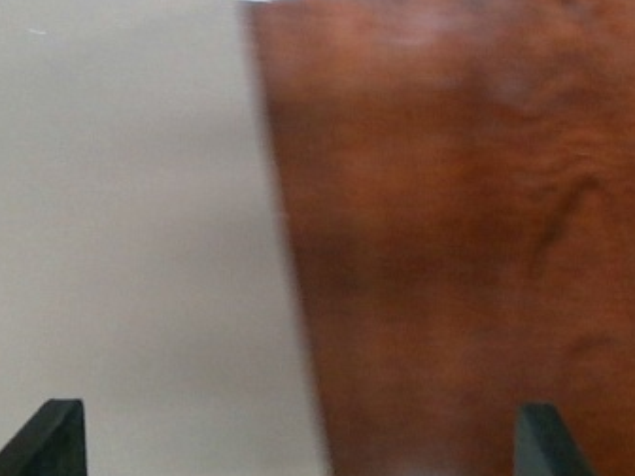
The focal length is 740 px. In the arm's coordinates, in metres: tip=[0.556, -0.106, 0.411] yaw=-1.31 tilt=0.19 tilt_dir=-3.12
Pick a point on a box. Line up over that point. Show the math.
Box: pixel (530, 229)
Spot straight below the gripper: (345, 153)
Gap right in the image ~ 0.092 m
Gap up in the image ~ -0.041 m
Image right, in the arm's axes = (cos(yaw), sin(yaw)) = (cos(-1.31), sin(-1.31)) = (0.258, -0.966)
Image up, in the arm's axes = (-sin(yaw), cos(yaw)) = (0.966, 0.258)
Move = gap right * image right + gap up * image up = 0.092 * (0.258, -0.966) + (-0.041) * (0.966, 0.258) = (-0.016, -0.099) m
New position = tip + move = (0.556, -0.106) + (-0.016, -0.099) = (0.540, -0.205) m
Distance to move = sqrt((-0.016)**2 + (-0.099)**2) = 0.100 m
Already lined up (within 0.02 m)? 0.100 >= 0.02, so no
